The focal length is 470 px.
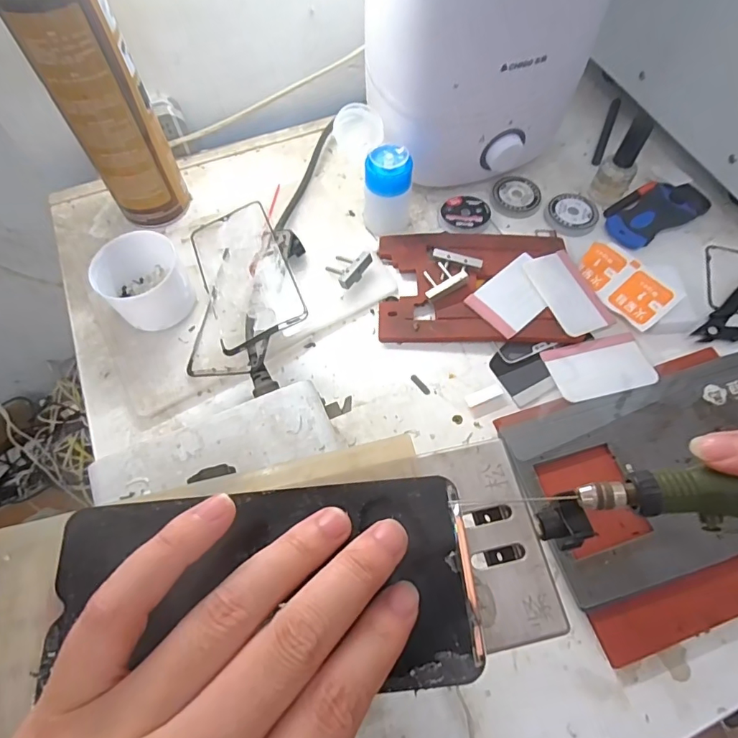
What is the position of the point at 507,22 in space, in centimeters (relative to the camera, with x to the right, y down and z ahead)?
(9.7, -24.2, 32.9)

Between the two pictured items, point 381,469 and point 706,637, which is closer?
point 381,469

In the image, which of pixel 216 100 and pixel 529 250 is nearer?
pixel 529 250

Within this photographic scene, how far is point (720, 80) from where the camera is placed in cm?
40.9

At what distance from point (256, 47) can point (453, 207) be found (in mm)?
243

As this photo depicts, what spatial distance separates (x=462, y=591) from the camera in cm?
17.2

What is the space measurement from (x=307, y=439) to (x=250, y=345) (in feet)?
0.399

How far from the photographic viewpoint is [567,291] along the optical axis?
400mm

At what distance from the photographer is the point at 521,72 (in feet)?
1.192

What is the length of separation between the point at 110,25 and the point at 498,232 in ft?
1.112

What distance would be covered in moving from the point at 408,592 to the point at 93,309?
366 mm

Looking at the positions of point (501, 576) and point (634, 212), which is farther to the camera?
point (634, 212)

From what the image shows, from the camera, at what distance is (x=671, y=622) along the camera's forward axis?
0.986 ft

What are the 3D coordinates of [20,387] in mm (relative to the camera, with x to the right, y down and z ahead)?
(-698, 37, 944)

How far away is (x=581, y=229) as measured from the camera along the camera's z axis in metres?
0.437

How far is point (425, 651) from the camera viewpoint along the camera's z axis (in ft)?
0.538

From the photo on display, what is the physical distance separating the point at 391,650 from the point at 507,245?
1.195 feet

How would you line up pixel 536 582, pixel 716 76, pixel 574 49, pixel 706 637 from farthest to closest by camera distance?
pixel 716 76
pixel 574 49
pixel 706 637
pixel 536 582

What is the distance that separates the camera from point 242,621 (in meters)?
0.137

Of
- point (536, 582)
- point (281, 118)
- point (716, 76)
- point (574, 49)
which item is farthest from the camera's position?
point (281, 118)

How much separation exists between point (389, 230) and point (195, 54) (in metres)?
0.245

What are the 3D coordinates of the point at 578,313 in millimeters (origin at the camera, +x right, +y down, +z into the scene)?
(175, -46, 392)

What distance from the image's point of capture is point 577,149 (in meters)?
0.493
